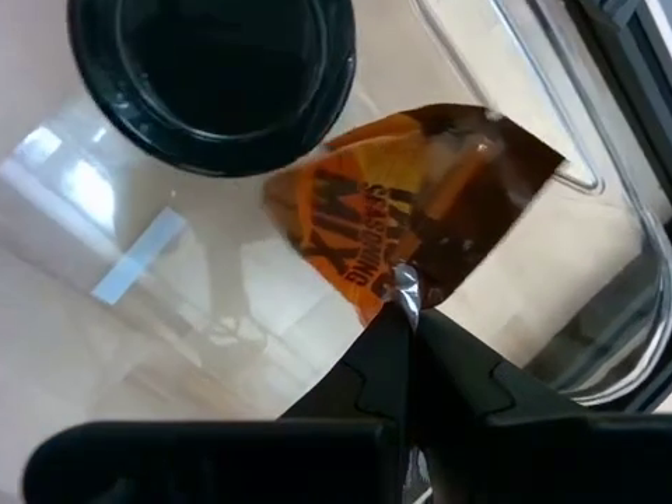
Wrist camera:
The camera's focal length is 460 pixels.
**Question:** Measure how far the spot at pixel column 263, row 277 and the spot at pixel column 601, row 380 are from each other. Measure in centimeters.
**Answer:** Roughly 18.7 cm.

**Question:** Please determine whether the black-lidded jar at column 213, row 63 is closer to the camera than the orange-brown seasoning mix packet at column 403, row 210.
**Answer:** Yep

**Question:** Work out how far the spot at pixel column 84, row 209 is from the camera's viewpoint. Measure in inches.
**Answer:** 6.9 in from the camera.

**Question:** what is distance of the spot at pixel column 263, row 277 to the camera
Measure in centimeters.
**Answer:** About 19.8 cm from the camera.

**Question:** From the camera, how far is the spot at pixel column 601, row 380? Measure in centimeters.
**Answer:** Approximately 23.5 cm.

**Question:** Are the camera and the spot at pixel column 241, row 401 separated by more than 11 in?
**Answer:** Nope

